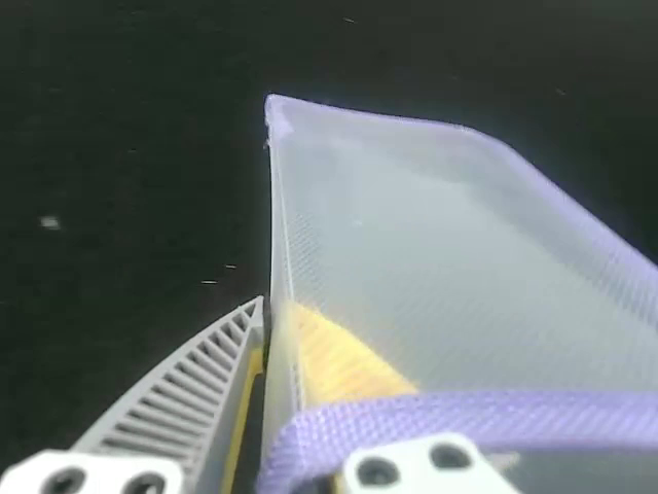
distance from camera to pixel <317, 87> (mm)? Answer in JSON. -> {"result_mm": 297}
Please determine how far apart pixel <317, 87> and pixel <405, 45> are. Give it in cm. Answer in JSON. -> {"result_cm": 7.8}
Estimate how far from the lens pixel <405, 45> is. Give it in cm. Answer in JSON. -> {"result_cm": 32.5}
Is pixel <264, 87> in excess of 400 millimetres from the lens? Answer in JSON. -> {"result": false}
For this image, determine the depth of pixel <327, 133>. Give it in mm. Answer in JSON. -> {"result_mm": 267}
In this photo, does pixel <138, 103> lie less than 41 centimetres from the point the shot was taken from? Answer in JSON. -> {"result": true}
